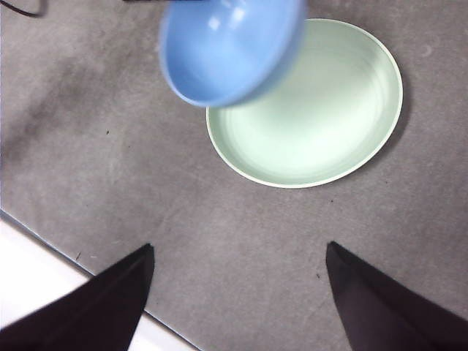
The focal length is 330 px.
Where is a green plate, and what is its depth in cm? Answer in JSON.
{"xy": [327, 118], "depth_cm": 35.0}
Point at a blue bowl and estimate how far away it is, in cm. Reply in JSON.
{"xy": [227, 50], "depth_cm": 32.3}
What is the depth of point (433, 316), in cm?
7.4
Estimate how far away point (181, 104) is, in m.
0.42
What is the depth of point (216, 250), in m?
0.34
